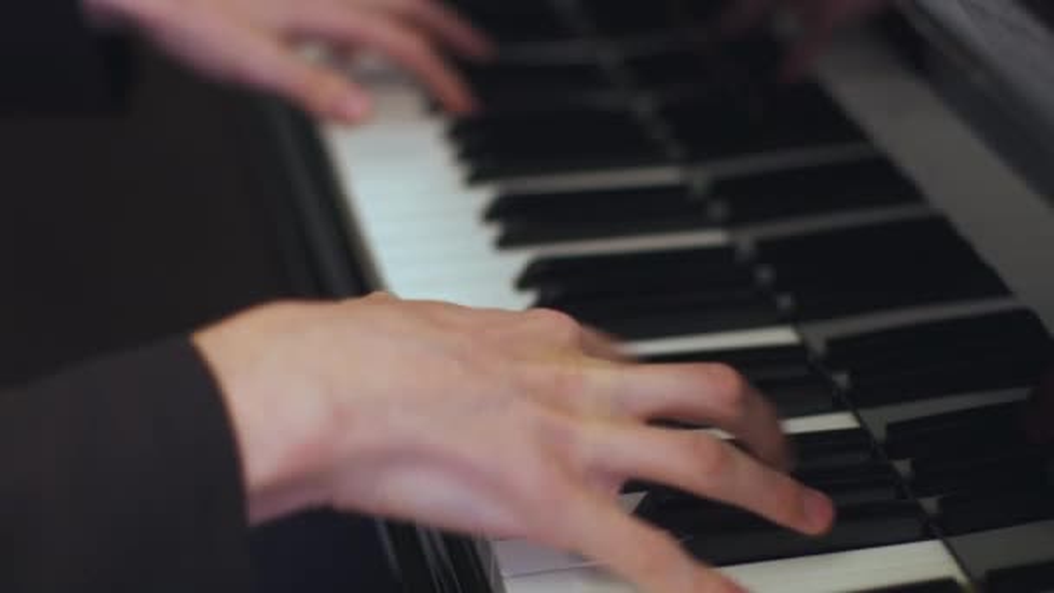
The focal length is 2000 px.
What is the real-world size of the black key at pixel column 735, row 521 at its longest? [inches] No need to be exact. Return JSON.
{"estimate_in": 3}

